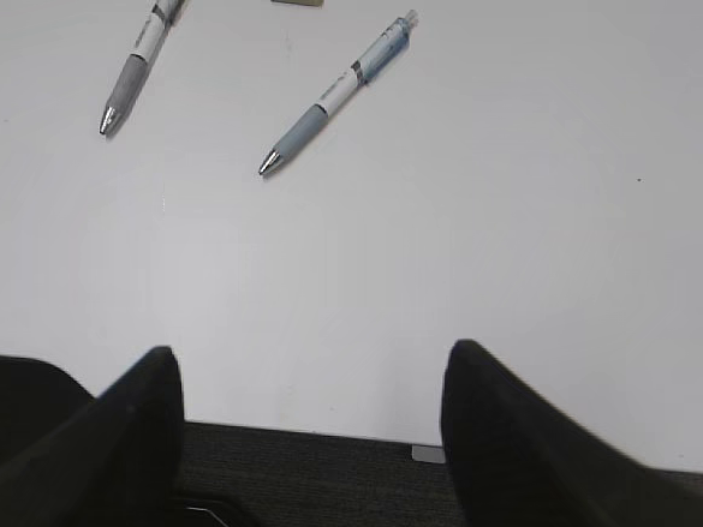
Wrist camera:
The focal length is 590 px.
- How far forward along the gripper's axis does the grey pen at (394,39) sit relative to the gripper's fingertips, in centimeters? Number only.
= 28.7
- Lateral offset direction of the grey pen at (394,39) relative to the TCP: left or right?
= right
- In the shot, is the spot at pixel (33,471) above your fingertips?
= no
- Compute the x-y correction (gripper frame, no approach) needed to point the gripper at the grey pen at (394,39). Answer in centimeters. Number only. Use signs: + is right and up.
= [5.5, 5.0]
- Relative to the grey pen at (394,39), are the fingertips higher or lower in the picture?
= lower
